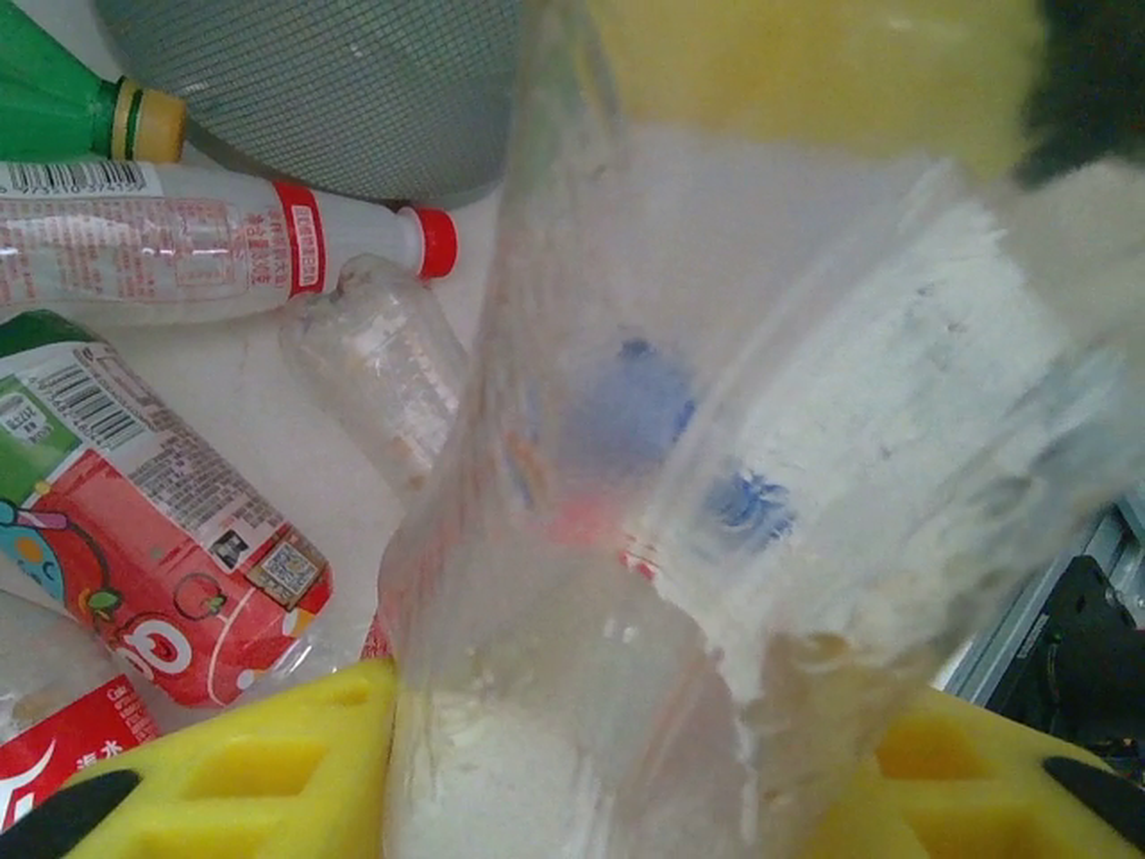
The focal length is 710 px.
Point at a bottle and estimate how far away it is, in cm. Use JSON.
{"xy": [126, 242], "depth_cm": 22.1}
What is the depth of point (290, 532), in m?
0.223
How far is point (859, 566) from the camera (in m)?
0.055
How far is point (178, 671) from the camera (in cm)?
19.8
